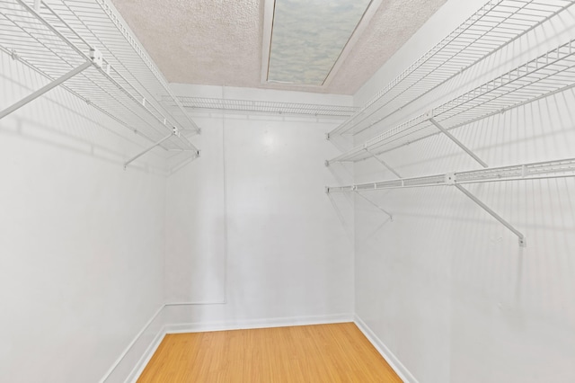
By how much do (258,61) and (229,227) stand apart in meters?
1.44

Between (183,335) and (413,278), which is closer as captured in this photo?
(413,278)

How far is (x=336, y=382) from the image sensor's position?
63.2 inches

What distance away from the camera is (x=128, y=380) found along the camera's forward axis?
1.52 m

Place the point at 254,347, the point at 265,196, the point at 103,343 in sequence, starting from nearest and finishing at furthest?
the point at 103,343 < the point at 254,347 < the point at 265,196

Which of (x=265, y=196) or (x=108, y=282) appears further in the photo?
(x=265, y=196)

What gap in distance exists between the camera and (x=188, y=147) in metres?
2.19

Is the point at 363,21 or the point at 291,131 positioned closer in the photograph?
the point at 363,21

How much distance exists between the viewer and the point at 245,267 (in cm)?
229

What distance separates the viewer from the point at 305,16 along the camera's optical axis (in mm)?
1405

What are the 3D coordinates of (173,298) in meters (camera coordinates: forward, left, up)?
(2.21, 1.02, -0.96)

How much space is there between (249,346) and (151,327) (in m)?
0.77

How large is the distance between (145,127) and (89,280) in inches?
40.8

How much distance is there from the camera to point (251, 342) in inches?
79.8

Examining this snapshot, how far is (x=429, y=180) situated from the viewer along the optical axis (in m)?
1.14

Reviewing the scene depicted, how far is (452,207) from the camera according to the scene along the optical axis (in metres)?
1.28

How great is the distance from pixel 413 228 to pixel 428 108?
29.2 inches

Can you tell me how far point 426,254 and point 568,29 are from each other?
44.4 inches

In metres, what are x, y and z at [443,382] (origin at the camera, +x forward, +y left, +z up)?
(1.30, -0.83, -1.01)

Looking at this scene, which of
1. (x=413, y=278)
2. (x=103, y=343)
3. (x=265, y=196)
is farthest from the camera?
(x=265, y=196)

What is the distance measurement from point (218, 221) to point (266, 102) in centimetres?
117

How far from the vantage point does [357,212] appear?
241 centimetres

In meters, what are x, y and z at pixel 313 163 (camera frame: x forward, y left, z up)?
(2.45, -0.25, 0.28)
